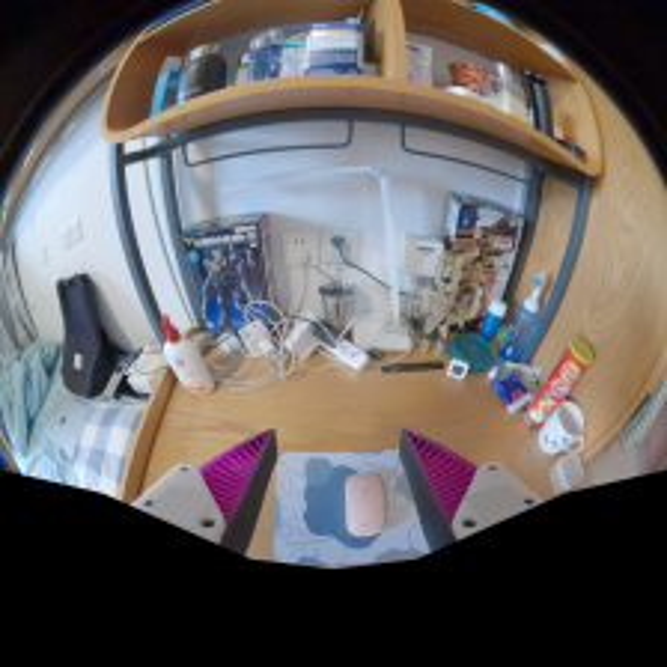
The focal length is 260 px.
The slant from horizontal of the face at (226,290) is 89 deg.
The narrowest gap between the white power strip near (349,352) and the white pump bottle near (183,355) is 0.27 m.
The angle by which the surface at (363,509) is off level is 9 deg.
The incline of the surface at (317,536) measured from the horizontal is 1 deg.
